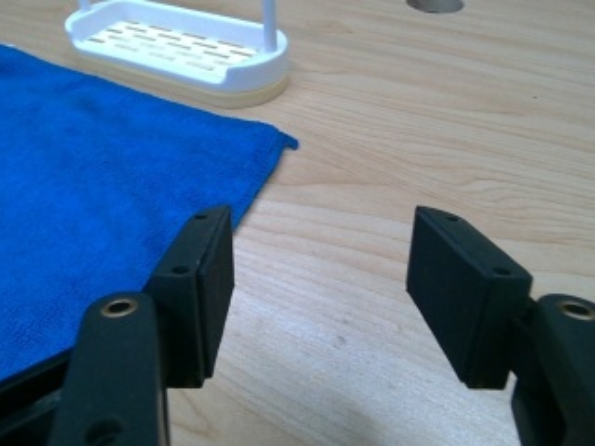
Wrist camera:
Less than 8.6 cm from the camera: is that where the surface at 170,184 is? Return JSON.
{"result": false}

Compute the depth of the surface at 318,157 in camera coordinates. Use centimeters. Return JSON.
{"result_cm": 21.6}

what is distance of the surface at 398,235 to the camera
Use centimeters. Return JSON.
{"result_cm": 18.0}

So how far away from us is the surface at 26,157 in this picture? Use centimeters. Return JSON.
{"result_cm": 21.2}

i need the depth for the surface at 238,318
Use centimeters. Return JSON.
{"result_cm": 15.3}

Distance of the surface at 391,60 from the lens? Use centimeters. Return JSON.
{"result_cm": 28.8}

